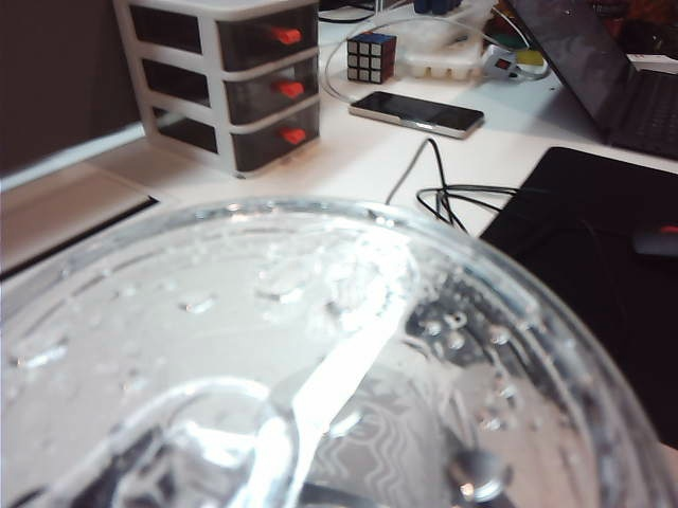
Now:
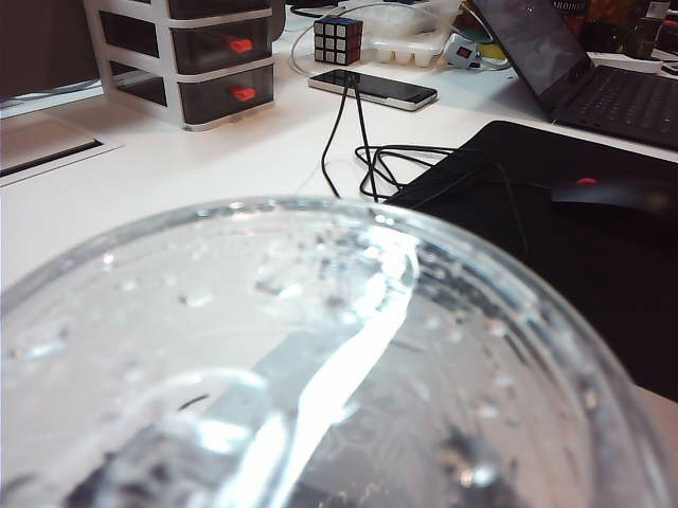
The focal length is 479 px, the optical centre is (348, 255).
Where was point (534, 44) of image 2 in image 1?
[583, 60]
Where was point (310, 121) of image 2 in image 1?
[361, 158]
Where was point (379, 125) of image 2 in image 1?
[433, 159]
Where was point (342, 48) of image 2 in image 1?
[377, 66]
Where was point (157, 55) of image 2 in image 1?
[208, 105]
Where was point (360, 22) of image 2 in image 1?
[394, 38]
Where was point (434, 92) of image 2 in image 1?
[481, 115]
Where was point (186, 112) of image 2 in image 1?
[239, 160]
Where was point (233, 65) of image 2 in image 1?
[284, 108]
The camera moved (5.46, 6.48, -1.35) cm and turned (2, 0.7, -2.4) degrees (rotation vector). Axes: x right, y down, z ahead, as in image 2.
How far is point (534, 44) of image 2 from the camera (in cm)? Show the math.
In image 1: (583, 60)
Lens distortion: small
Without the rotation = (583, 60) rotated by (-2, -0.7, 2.4) degrees = (580, 90)
Shift in x = 580 − 534 = 46 px
Pixels from centre = 580 − 348 = 232 px
Depth = (focal length × move right − pixels from centre × move ahead) / shift = (479 × 5.46 − 232 × (-1.35)) / 46 = (2615.34 − (-313.2)) / 46 = 2928.54 / 46 = 63.7 cm
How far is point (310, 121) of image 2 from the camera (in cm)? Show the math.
In image 1: (361, 158)
Lens distortion: small
Without the rotation = (361, 158) rotated by (-2, -0.7, 2.4) degrees = (359, 176)
Shift in y = 176 − 121 = 55 px
Pixels from centre = 176 − 255 = -79 px
Depth = (focal length × move down − pixels from centre × move ahead) / shift = (479 × 6.48 − (-79) × (-1.35)) / 55 = (3103.92 − 106.65) / 55 = 2997.27 / 55 = 54.5 cm
